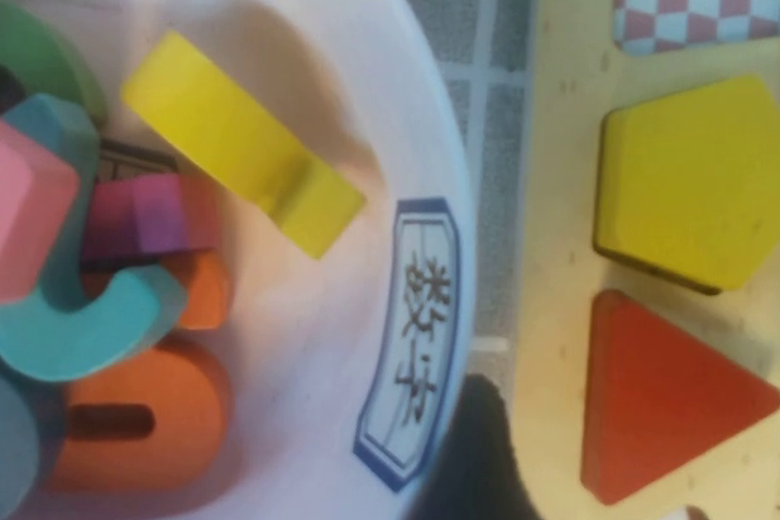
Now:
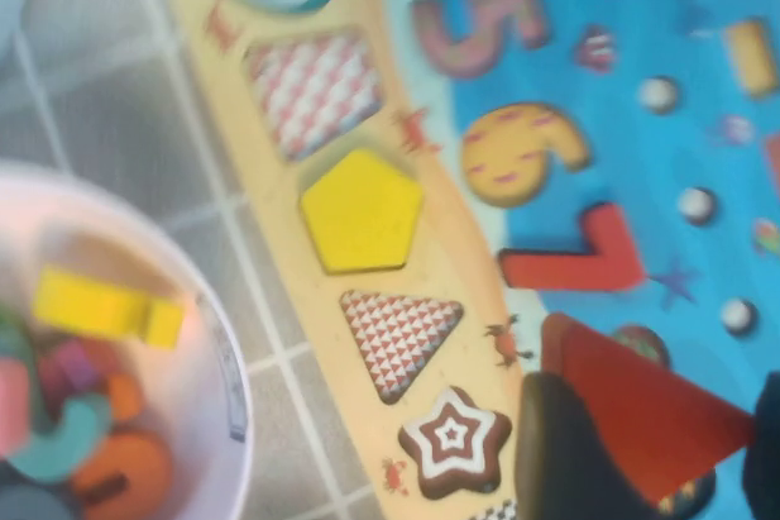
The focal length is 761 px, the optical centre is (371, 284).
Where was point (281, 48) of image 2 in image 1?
out of view
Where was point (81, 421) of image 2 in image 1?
[127, 307]
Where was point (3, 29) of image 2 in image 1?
out of view
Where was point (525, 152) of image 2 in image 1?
out of view
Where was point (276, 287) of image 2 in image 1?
[500, 234]
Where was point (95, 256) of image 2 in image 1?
[260, 53]
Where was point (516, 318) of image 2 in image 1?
out of view
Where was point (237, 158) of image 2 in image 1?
[543, 2]
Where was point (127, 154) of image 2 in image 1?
out of view
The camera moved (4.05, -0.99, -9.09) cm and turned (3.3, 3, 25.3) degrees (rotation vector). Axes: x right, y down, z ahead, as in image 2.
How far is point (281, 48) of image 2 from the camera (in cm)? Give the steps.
Same point in image 1: out of view, so can't triangulate
Depth ≈ 22.6 cm
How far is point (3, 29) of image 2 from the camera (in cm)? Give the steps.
Same point in image 1: out of view, so can't triangulate
Depth ≈ 21.0 cm
